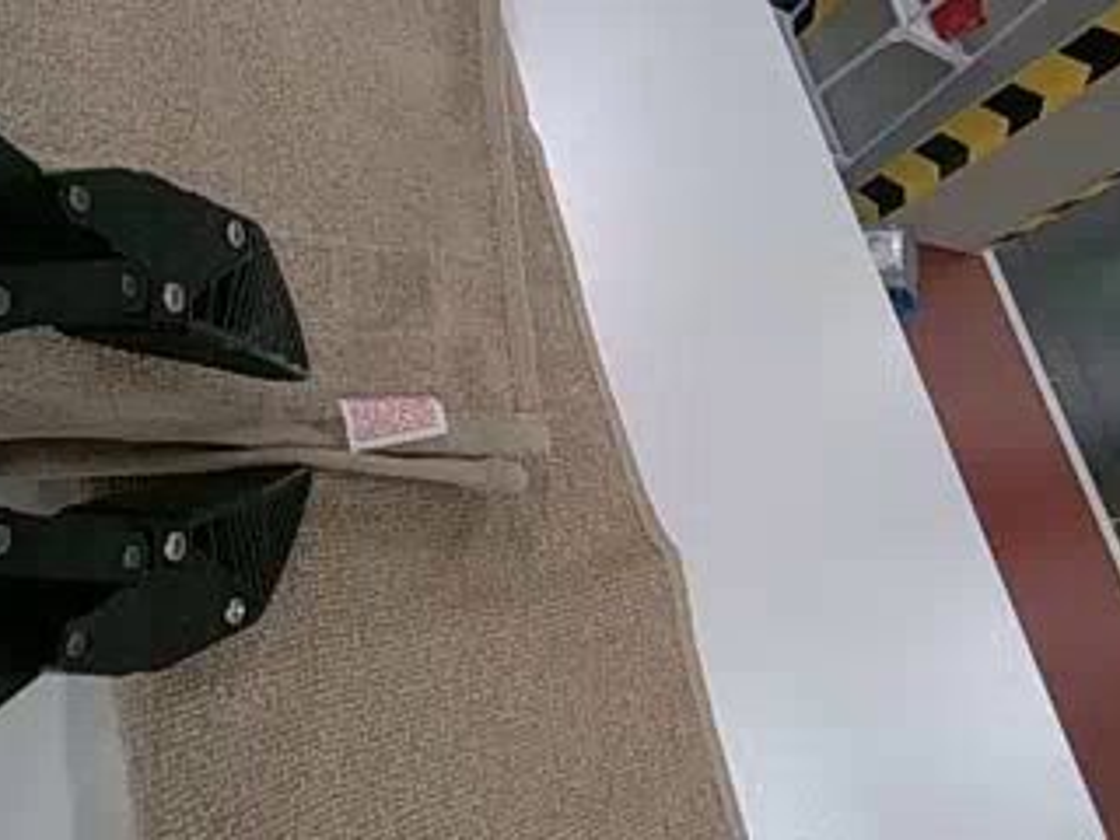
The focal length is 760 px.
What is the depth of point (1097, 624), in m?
2.320
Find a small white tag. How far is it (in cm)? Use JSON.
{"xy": [390, 421], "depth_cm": 24.4}
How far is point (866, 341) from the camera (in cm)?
42.3
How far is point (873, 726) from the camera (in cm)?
31.8
